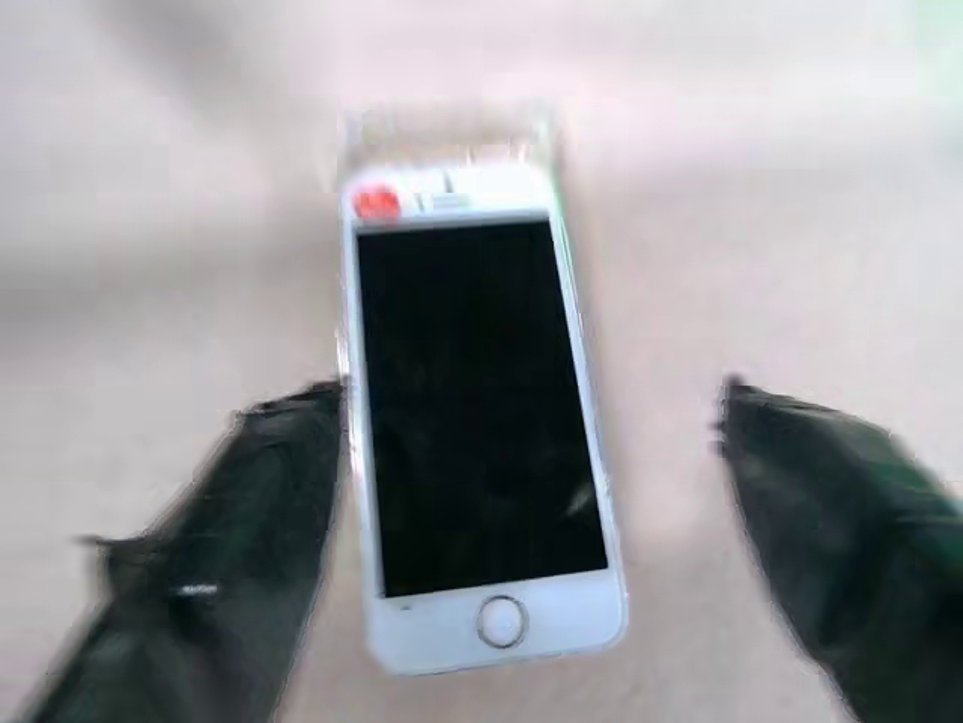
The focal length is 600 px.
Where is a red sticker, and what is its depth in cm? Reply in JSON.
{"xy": [376, 202], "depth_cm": 14.7}
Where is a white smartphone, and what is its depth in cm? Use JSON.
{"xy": [489, 538], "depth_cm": 12.6}
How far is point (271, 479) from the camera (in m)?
0.068
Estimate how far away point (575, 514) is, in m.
0.130
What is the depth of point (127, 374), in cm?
13.8
